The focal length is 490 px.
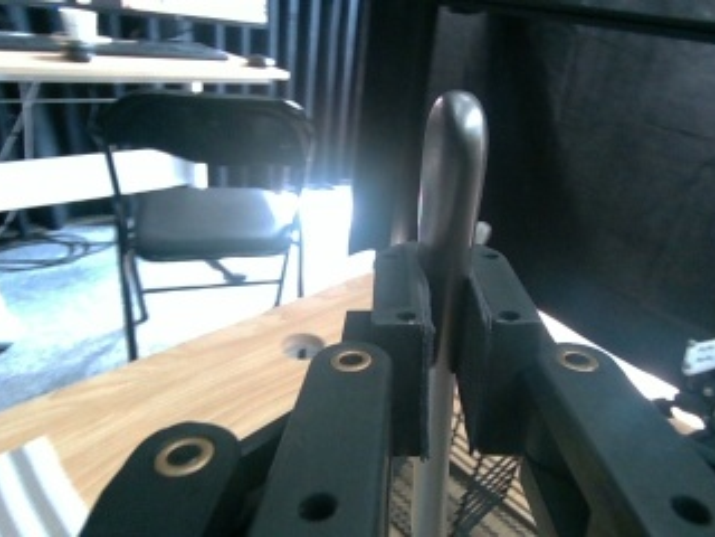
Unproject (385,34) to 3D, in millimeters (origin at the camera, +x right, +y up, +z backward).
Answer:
(84, 688, -1423)

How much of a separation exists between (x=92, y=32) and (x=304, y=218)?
1.07 metres

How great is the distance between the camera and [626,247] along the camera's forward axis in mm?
1253

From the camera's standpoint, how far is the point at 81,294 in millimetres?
1702

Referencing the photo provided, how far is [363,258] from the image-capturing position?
5.746 ft

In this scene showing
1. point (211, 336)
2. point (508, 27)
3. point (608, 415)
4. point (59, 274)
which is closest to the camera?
point (608, 415)

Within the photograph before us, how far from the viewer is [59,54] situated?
4.738ft

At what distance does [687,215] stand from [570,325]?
0.46 m

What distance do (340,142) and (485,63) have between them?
1.29 m

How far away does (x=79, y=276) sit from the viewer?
179.3 centimetres

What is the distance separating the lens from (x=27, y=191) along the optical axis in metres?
1.64

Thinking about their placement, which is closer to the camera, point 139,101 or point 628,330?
point 139,101

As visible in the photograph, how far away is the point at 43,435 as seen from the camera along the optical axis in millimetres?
430

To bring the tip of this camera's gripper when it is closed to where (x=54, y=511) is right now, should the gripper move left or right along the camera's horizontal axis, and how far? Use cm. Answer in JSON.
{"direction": "left", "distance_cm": 24.0}

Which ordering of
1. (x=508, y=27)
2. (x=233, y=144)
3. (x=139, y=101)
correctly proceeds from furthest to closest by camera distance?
(x=508, y=27) → (x=233, y=144) → (x=139, y=101)

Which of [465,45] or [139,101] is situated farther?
[465,45]

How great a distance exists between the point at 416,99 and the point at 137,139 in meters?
0.83

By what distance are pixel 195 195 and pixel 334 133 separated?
1385 mm

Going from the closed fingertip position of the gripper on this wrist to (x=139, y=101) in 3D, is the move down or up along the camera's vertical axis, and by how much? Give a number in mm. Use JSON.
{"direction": "up", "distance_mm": 331}

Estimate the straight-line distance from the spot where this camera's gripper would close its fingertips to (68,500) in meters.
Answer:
0.39

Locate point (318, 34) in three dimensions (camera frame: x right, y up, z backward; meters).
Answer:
(-0.183, 1.109, -2.315)

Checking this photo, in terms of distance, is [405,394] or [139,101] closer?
[405,394]

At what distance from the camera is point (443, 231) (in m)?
0.09

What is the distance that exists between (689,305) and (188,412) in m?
1.21

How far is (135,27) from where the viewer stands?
6.083 ft

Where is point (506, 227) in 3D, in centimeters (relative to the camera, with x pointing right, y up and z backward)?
(48.4, 13.4, -154.7)

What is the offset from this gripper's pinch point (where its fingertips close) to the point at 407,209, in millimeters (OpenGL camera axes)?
(158, 212, -1557)
